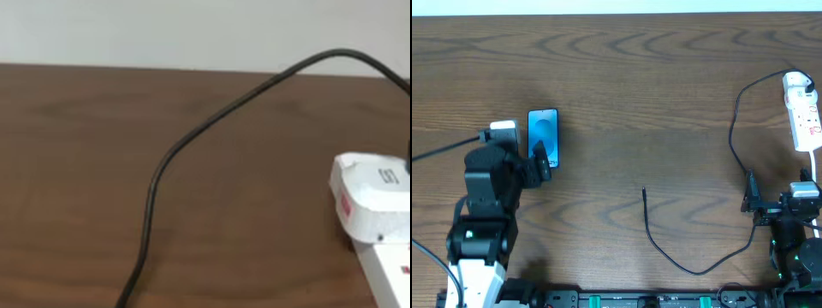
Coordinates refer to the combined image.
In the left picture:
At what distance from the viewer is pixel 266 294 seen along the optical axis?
13.15 inches

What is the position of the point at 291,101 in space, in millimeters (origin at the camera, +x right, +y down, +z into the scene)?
(83, -51, 558)

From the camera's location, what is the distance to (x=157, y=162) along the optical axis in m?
0.45

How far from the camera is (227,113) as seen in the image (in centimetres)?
52.3

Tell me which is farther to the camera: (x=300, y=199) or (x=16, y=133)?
(x=16, y=133)

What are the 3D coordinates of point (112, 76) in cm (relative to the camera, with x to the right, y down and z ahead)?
(-9.7, -8.0, 59.1)

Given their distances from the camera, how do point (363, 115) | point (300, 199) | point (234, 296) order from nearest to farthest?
point (234, 296) < point (300, 199) < point (363, 115)

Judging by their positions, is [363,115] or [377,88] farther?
[377,88]

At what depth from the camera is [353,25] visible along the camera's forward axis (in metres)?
0.60

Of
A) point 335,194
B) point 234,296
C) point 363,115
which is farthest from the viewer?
point 363,115

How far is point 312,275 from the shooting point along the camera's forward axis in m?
0.35

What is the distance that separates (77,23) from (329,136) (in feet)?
0.93

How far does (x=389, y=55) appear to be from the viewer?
0.62m

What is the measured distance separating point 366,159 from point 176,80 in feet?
0.87

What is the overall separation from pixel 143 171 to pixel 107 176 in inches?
1.10

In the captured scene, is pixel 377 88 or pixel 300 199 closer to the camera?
pixel 300 199

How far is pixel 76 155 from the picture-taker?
1.489 ft

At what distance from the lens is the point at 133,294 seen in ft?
1.08

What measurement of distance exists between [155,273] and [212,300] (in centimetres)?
3.9

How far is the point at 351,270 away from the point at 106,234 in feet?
0.51

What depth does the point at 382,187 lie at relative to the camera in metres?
0.34

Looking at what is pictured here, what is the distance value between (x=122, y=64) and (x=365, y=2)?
260mm

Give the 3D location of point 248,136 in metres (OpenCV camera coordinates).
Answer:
(0.037, -0.015, 0.495)
